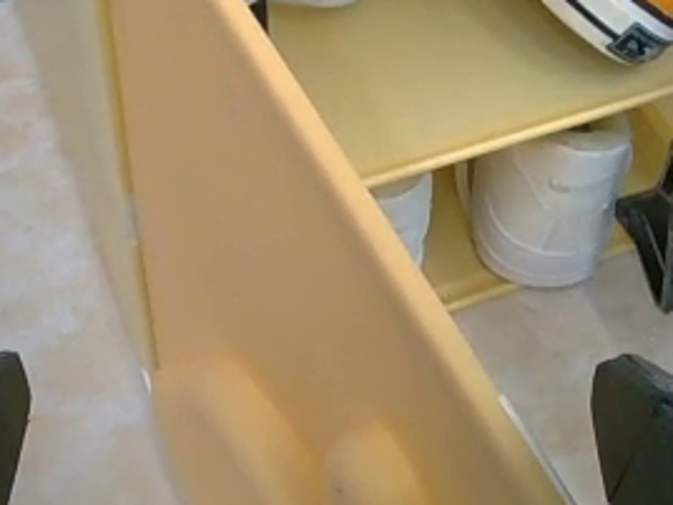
Prompt: Of the point at (242, 280) and the point at (646, 21), which has the smaller depth?
(A) the point at (242, 280)
(B) the point at (646, 21)
Response: A

Prompt: Of the point at (295, 131) and the point at (503, 126), which has the smaller depth?
(A) the point at (295, 131)
(B) the point at (503, 126)
Response: A

Prompt: Of the point at (345, 430) and the point at (513, 247), which has the smaller depth?
(A) the point at (513, 247)
(B) the point at (345, 430)
Response: B

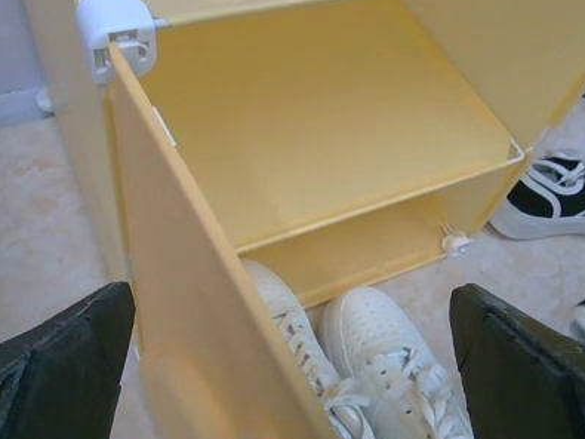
Prompt: Of the point at (132, 180) and the point at (397, 282), which has the smaller depth?
(A) the point at (132, 180)
(B) the point at (397, 282)
Response: A

Prompt: Of the point at (366, 31) and the point at (144, 144), which has the smaller depth?
(A) the point at (366, 31)
(B) the point at (144, 144)
Response: B

Prompt: Of the point at (97, 241) and the point at (458, 160), which has the smaller depth?
(A) the point at (97, 241)
(B) the point at (458, 160)
Response: B

